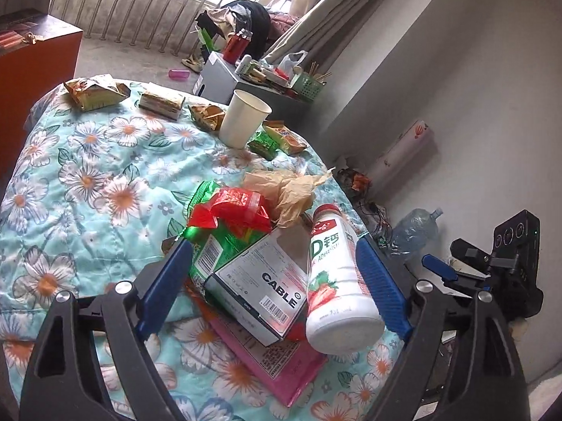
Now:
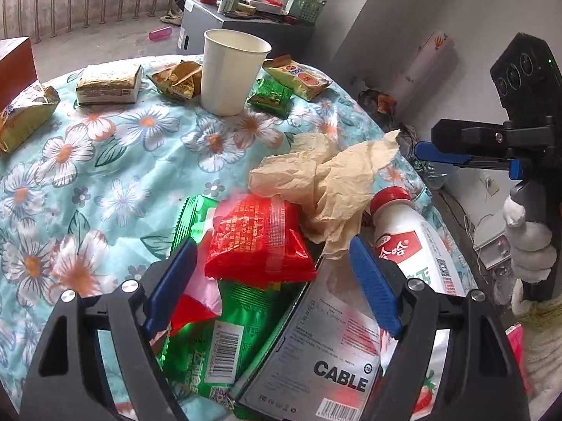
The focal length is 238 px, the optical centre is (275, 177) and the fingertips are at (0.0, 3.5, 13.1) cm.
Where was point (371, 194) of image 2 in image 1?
[309, 193]
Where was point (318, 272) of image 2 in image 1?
[273, 231]
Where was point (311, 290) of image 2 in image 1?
[267, 237]
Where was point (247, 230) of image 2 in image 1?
[238, 196]
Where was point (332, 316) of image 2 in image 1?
[277, 255]
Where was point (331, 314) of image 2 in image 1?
[276, 253]
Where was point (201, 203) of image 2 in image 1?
[212, 184]
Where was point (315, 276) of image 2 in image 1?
[271, 232]
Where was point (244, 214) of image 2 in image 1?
[238, 191]
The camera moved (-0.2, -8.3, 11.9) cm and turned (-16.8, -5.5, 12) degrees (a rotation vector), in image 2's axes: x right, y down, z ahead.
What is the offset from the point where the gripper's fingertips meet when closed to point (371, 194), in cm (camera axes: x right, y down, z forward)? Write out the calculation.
Match in image 1: (309, 193)
Lens distortion: small
With the camera's turn undone = (309, 193) rotated by (16.8, 5.5, -12) degrees = (329, 112)
Parallax in y = 112 - 194 = -82 px
Pixels from centre = 112 - 177 = -65 px
Depth = (focal length * move down - pixels from centre * move ahead) / parallax = (238 * (-8.3) - (-65) * 11.9) / (-82) = (-1975.4 - (-773.5)) / (-82) = -1201.9 / (-82) = 14.7 cm
Right of the camera ≈ 6.3 cm
Down from the camera ≈ 1.1 cm
Offset = (right, down, depth) - fingertips = (6.3, 1.1, 14.7) - (0.0, 3.5, 13.1) = (6.3, -2.4, 1.6) cm
Would closing now pinch that exact spot? no
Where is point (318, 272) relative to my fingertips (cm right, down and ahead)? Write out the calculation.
Match in image 1: (273, 231)
Lens distortion: small
With the camera's turn undone = (273, 231) rotated by (16.8, 5.5, -12) degrees = (300, 158)
Parallax in y = 158 - 272 = -114 px
Pixels from centre = 158 - 177 = -19 px
Depth = (focal length * move down - pixels from centre * move ahead) / parallax = (238 * (-8.3) - (-19) * 11.9) / (-114) = (-1975.4 - (-226.1)) / (-114) = -1749.3 / (-114) = 15.3 cm
Right of the camera ≈ 3.0 cm
Down from the camera ≈ 6.6 cm
Offset = (right, down, depth) - fingertips = (3.0, 6.6, 15.3) - (0.0, 3.5, 13.1) = (3.0, 3.1, 2.2) cm
Would closing now pinch that exact spot? no
